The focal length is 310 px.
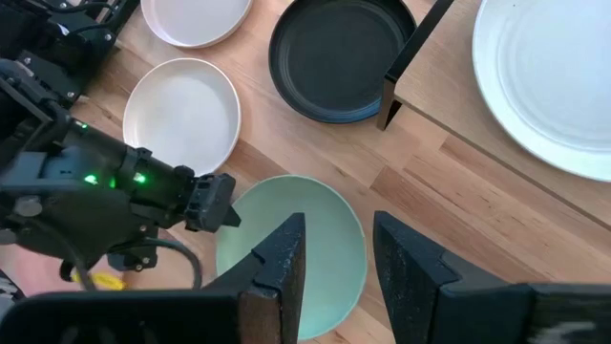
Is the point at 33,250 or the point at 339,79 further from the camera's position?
the point at 339,79

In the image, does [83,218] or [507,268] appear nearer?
[83,218]

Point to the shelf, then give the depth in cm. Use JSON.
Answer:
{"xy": [449, 105], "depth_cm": 25.6}

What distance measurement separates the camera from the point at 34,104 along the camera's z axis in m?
0.22

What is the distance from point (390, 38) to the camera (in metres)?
0.41

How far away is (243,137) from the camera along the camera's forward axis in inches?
17.66

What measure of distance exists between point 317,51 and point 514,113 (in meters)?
0.28

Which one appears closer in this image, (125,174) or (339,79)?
(125,174)

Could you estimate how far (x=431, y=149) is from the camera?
15.74 inches

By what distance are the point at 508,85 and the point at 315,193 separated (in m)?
0.25

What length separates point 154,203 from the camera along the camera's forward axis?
30.1cm

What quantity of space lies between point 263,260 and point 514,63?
0.26 meters

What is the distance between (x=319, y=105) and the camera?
0.42 m

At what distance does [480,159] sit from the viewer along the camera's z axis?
0.39 metres

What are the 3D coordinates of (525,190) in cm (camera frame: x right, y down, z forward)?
(26.2, 2.1, 37.6)

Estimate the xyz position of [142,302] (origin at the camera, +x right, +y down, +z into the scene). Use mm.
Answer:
(-19, 14, 34)

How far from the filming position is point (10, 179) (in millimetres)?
186

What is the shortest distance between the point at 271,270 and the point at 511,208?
0.40 meters
